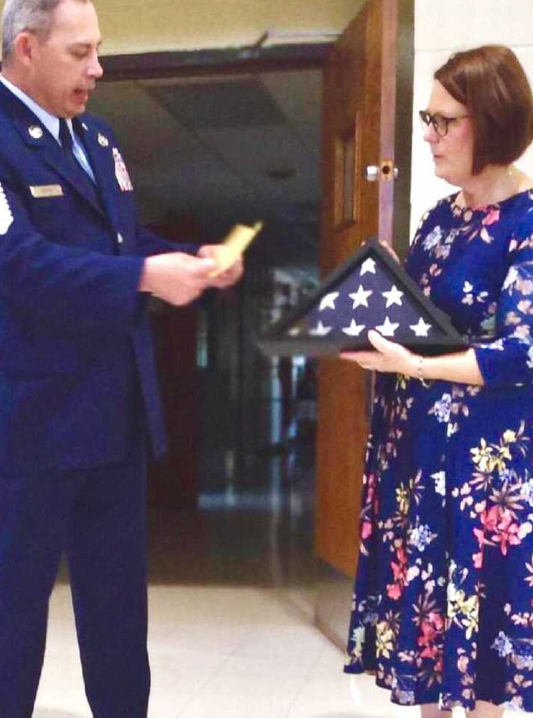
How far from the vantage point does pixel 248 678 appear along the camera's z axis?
8.60 feet

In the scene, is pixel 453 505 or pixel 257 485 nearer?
pixel 453 505

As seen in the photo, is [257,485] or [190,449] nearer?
[190,449]

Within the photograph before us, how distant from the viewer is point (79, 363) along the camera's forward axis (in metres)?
1.70

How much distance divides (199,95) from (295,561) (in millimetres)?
1940

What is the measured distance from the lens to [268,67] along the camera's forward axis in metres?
3.25

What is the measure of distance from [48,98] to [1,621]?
2.89ft

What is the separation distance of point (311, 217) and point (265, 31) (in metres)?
0.94

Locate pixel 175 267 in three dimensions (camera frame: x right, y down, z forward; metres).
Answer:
(-0.13, -0.13, 1.42)

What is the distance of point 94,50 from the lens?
5.29 feet

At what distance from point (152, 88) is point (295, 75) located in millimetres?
552

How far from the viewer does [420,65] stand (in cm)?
267

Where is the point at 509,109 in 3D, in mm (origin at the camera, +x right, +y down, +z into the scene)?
(392, -402, 1663)

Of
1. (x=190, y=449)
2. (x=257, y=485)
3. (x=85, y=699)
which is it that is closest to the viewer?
(x=85, y=699)

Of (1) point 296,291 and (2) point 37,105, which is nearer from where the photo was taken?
(1) point 296,291

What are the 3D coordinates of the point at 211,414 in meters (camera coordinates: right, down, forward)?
(-0.33, 0.33, 6.09)

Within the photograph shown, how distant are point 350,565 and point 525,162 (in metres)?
1.17

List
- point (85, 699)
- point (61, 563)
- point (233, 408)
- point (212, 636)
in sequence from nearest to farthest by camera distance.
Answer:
1. point (233, 408)
2. point (85, 699)
3. point (212, 636)
4. point (61, 563)

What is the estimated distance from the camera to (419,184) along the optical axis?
2.70 meters

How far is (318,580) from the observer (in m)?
3.21

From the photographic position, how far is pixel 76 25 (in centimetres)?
157

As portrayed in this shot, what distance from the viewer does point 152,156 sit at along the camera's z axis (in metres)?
4.53

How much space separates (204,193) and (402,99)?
43.5 inches
